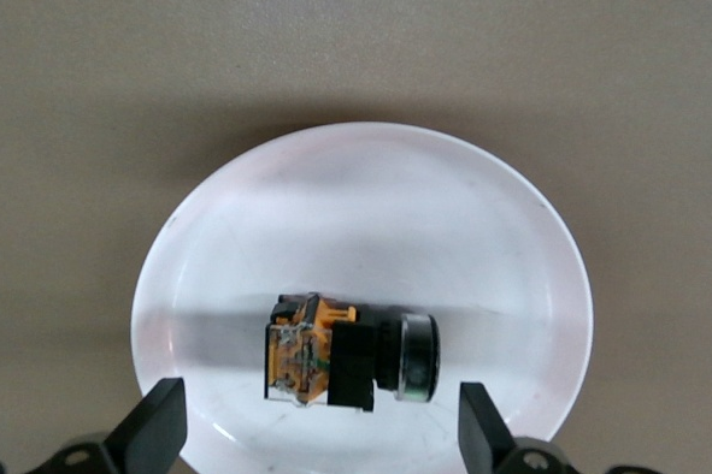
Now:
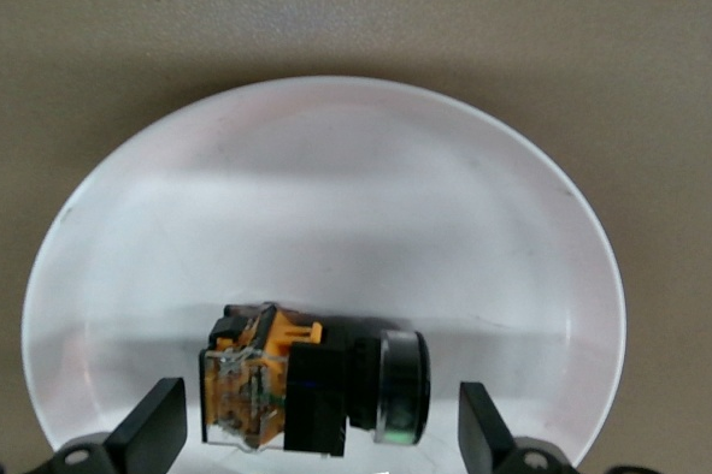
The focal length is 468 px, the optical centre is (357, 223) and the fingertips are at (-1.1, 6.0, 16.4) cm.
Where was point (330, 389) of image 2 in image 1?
[363, 357]
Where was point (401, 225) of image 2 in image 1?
[417, 232]
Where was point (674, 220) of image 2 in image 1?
[631, 228]
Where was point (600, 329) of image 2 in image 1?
[574, 315]
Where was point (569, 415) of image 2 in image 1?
[552, 387]
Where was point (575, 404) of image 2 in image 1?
[556, 378]
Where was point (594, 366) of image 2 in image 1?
[570, 346]
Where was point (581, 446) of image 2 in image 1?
[561, 412]
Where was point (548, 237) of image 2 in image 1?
[531, 241]
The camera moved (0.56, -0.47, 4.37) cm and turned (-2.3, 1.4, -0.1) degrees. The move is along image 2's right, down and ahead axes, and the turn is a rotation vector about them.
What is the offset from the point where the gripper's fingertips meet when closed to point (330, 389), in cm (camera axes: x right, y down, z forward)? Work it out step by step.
Match in image 1: (363, 357)
Lens distortion: small
With the camera's turn undone = (363, 357) rotated by (2.3, -1.4, 0.1) degrees = (351, 337)
Parallax in y = 337 − 389 = -52 px
Pixels from centre = 337 − 223 = 114 px
Depth = (focal length × move down − pixels from centre × move ahead) / parallax = (468 × (-0.47) − 114 × 4.37) / (-52) = (-219.96 − 498.18) / (-52) = -718.14 / (-52) = 13.8 cm
Right of the camera = (x − centre x) × depth / focal length = (330 − 357) × 13.8 / 468 = -0.8 cm
Down from the camera = (y − centre y) × depth / focal length = (389 − 223) × 13.8 / 468 = 4.9 cm
From the fingertips = (right, down, depth) − fingertips = (-0.8, 4.9, 13.8) − (-1.1, 6.0, 16.4) = (0.3, -1.1, -2.6) cm
Between the fingers? maybe
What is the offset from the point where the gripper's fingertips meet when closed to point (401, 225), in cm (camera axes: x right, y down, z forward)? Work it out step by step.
Match in image 1: (417, 232)
Lens distortion: small
With the camera's turn undone = (417, 232) rotated by (2.3, -1.4, 0.1) degrees = (405, 213)
Parallax in y = 213 − 225 = -12 px
Pixels from centre = 213 − 223 = -10 px
Depth = (focal length × move down − pixels from centre × move ahead) / parallax = (468 × (-0.47) − (-10) × 4.37) / (-12) = (-219.96 − (-43.7)) / (-12) = -176.26 / (-12) = 14.7 cm
Right of the camera = (x − centre x) × depth / focal length = (401 − 357) × 14.7 / 468 = 1.4 cm
Down from the camera = (y − centre y) × depth / focal length = (225 − 223) × 14.7 / 468 = 0.1 cm
From the fingertips = (right, down, depth) − fingertips = (1.4, 0.1, 14.7) − (-1.1, 6.0, 16.4) = (2.5, -5.9, -1.7) cm
Between the fingers? no
